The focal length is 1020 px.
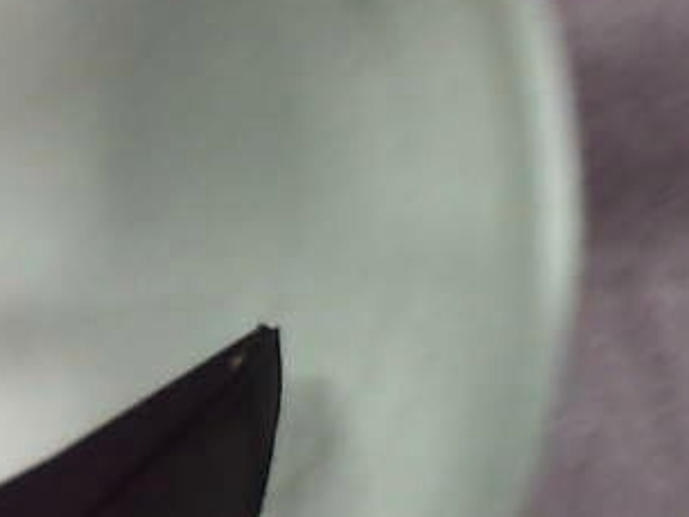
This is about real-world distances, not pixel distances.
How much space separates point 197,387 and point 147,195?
0.10 metres

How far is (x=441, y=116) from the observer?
21.5 cm

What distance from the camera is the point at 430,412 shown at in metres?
0.22

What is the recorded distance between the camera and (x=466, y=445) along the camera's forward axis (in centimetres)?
21.5

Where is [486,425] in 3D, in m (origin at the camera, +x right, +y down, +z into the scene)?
(0.029, 0.034, 0.213)

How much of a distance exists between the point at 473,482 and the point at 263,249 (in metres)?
0.06

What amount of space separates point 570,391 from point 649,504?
0.131 feet

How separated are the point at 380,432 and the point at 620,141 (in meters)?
0.11

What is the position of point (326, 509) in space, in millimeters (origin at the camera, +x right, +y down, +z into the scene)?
(-3, 52, 224)

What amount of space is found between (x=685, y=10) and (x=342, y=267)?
120mm

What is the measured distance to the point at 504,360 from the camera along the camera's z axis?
211 millimetres

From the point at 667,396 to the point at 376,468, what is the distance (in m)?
0.11

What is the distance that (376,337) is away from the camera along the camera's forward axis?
217mm

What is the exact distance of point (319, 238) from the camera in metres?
0.21

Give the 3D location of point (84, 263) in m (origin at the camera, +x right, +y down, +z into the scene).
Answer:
(-0.048, 0.000, 0.206)

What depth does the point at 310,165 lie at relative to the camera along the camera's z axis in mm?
209

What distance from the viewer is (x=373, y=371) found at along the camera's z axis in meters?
0.22

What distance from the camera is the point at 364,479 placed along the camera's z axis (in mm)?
221

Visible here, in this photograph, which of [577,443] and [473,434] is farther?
[577,443]
